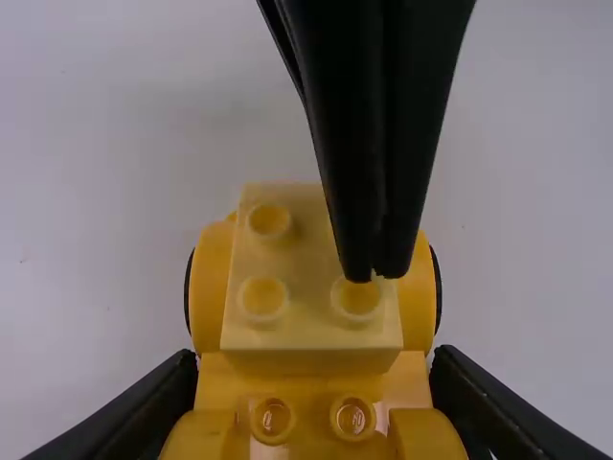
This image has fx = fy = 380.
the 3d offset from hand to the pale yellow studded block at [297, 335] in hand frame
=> left by 0.4 centimetres / up by 2.7 centimetres / back by 1.8 centimetres
